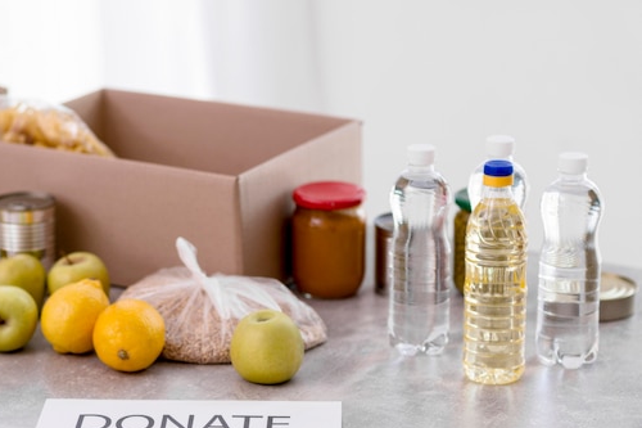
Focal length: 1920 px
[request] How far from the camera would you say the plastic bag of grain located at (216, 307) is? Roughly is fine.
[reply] 207cm
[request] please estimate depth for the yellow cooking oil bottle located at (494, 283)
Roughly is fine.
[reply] 198cm
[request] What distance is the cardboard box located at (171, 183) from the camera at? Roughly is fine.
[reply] 217cm
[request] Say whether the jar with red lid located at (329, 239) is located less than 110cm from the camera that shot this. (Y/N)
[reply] N
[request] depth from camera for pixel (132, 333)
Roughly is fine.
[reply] 200cm
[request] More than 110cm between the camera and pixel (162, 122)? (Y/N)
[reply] Y
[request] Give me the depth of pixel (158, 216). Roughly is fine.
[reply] 219cm
